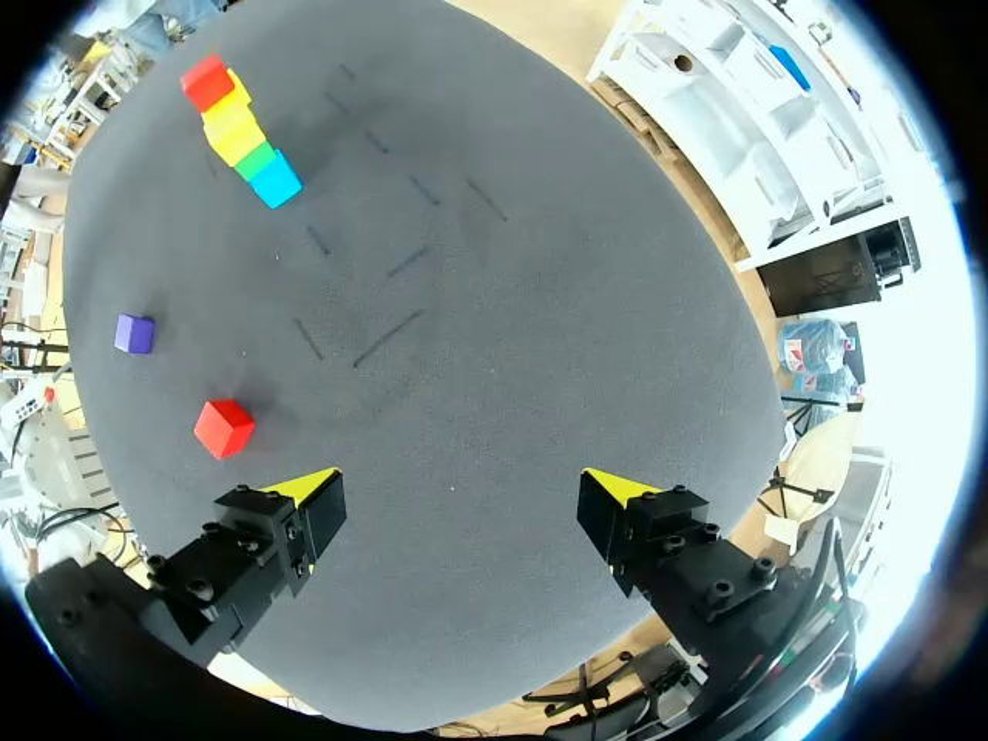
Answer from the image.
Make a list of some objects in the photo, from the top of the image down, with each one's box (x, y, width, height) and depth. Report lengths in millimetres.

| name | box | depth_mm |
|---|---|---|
| green cube | [235, 142, 41, 40] | 153 |
| blue cube | [250, 151, 53, 57] | 182 |
| red cube | [195, 400, 61, 60] | 165 |

